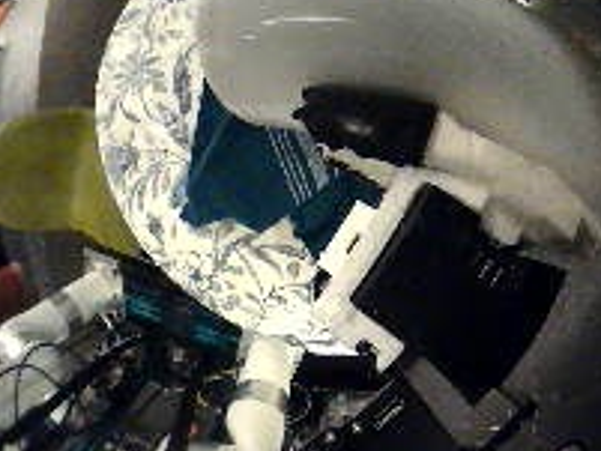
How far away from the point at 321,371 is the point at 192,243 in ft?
4.928

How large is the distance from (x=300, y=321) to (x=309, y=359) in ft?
4.198

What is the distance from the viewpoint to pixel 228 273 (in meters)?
0.351

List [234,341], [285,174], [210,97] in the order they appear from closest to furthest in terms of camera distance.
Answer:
[285,174] → [210,97] → [234,341]

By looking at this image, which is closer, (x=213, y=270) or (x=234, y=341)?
(x=213, y=270)

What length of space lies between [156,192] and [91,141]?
2.068 ft

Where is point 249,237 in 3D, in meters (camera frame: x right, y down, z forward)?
(-0.075, 0.017, 0.335)

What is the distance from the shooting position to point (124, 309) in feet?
1.570

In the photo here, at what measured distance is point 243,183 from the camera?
0.245 metres

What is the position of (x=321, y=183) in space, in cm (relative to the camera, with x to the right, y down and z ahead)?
(2.2, -4.5, 24.5)

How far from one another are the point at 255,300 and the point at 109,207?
76.1 cm

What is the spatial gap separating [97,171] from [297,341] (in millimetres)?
882

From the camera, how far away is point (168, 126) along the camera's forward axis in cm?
30.5

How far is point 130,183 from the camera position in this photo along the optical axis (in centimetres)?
32.7

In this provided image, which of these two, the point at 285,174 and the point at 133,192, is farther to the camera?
the point at 133,192

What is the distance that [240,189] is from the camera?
24.8cm

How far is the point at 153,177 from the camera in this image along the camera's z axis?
0.323 meters

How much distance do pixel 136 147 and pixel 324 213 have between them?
0.318 metres

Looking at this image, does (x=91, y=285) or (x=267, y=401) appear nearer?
(x=267, y=401)

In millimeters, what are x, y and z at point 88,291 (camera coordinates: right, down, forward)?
(-484, 133, 376)

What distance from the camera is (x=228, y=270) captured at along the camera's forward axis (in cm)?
35.0

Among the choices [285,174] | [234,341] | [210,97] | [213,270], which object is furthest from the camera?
[234,341]

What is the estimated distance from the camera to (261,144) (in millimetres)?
231
